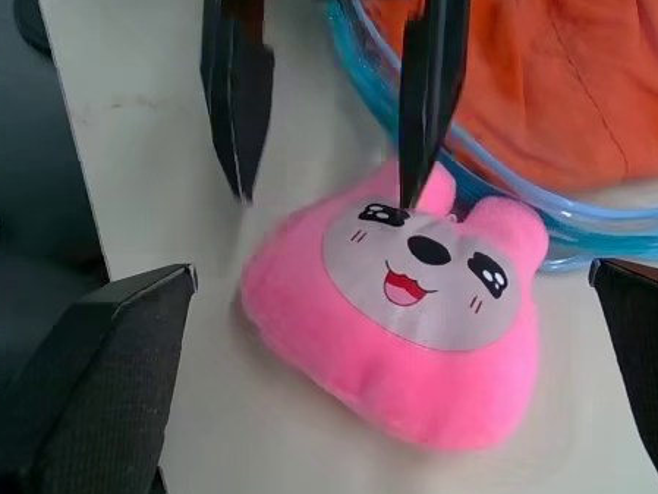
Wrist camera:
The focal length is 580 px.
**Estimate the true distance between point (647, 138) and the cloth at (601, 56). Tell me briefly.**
Best guess: 4.6 cm.

